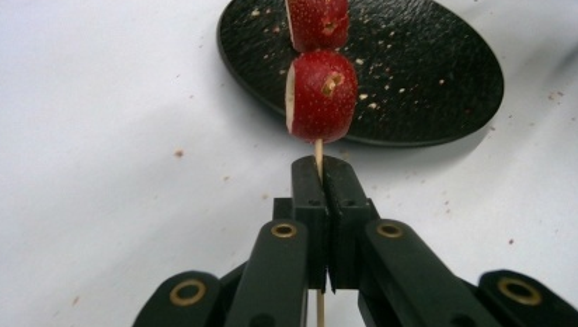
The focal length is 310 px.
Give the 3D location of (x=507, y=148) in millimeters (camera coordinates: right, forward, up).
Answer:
(148, 206, 10)

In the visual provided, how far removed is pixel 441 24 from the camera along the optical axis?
0.260 m

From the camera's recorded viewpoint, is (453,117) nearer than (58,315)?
No

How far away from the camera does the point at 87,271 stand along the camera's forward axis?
13.3cm

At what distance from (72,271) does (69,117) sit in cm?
9.8

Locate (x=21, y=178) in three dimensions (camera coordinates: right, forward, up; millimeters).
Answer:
(-139, 156, -8)

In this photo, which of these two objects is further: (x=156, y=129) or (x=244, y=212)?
(x=156, y=129)

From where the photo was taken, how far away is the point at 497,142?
0.681ft

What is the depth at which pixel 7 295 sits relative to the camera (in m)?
0.125

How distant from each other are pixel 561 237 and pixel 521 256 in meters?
0.031

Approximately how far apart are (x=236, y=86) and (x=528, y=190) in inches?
7.82

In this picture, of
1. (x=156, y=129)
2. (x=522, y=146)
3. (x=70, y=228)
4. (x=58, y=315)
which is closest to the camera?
(x=58, y=315)

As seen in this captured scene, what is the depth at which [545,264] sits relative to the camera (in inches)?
6.20

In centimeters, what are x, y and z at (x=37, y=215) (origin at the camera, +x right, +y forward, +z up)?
(-12.2, 14.5, -2.5)

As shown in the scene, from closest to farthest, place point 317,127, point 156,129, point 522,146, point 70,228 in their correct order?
point 317,127
point 70,228
point 156,129
point 522,146

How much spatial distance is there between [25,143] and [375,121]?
201 mm

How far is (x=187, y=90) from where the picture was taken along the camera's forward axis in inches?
8.11

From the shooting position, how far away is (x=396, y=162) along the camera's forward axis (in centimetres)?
18.8

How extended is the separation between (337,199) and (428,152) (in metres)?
0.142

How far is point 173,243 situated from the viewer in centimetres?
14.4

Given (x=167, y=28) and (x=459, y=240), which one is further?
(x=167, y=28)

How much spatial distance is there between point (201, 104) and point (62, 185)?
90mm

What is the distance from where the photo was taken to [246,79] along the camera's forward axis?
7.26 inches
